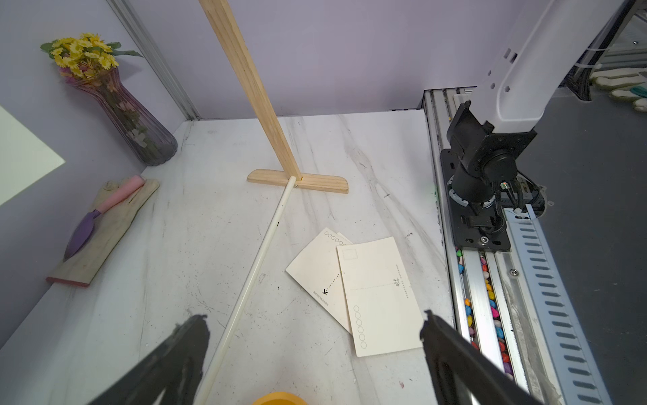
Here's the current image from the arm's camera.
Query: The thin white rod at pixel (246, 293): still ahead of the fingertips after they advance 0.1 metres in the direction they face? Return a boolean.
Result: True
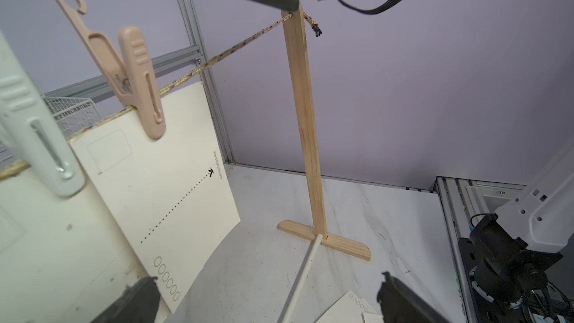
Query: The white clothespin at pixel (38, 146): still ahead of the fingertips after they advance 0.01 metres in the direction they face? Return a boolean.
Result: True
